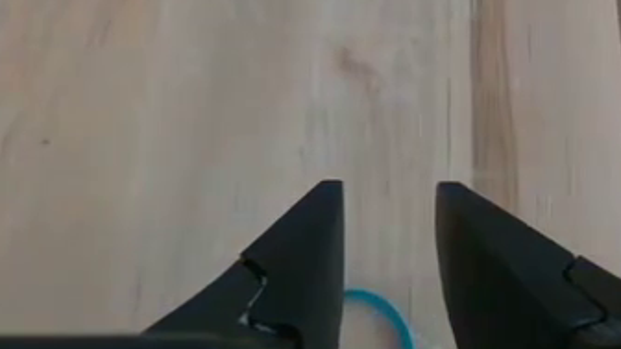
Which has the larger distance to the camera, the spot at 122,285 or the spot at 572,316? The spot at 122,285
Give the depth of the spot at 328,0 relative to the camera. Around 167 millimetres
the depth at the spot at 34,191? Around 154 millimetres
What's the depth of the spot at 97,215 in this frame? Around 152 millimetres
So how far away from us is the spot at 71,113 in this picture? Around 159 millimetres
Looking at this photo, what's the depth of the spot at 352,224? Around 150 millimetres
